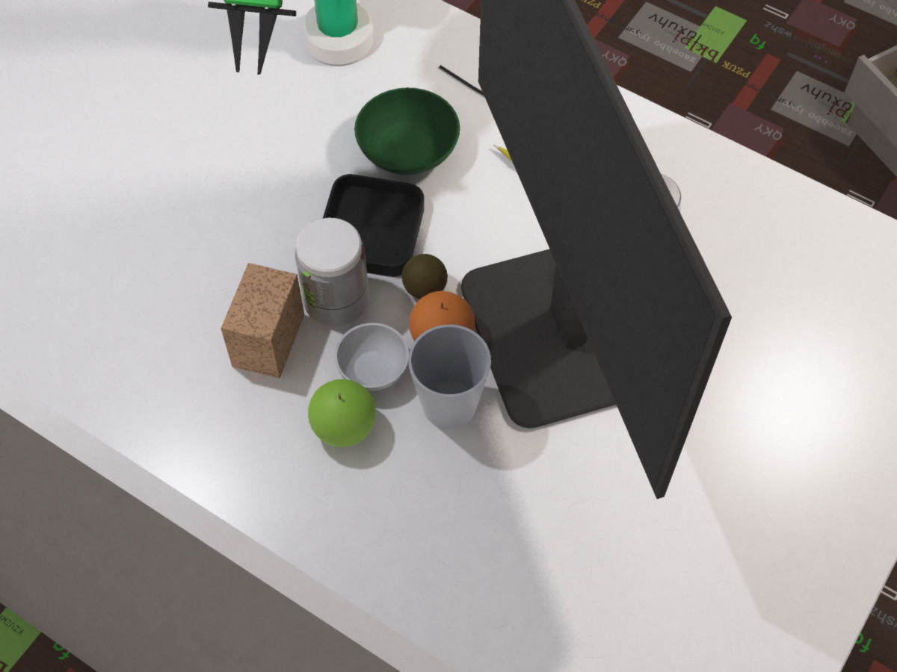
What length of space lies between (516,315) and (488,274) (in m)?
0.07

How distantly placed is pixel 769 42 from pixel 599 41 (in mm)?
365

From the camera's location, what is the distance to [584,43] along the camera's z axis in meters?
1.11

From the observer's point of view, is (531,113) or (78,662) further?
(78,662)

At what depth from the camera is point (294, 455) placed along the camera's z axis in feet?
4.73

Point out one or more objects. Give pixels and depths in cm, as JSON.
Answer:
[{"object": "ball", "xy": [424, 275], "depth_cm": 150.2}, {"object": "bowl", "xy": [372, 355], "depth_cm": 150.2}]

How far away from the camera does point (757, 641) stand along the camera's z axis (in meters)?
1.34

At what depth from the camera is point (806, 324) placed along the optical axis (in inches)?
60.23

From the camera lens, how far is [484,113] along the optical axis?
66.45 inches

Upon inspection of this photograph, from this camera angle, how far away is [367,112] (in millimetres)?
1645

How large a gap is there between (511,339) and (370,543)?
293mm

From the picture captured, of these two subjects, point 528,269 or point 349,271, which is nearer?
point 349,271

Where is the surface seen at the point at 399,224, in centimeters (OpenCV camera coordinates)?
(-6.0, -13.8, 159.6)

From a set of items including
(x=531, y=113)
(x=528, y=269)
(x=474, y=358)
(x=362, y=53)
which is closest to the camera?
(x=531, y=113)

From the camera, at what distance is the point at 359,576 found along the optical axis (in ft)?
4.50

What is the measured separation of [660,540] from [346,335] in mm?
419

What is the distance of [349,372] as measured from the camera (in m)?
1.49

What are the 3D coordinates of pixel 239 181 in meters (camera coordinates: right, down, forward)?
(-0.263, -0.196, 1.632)
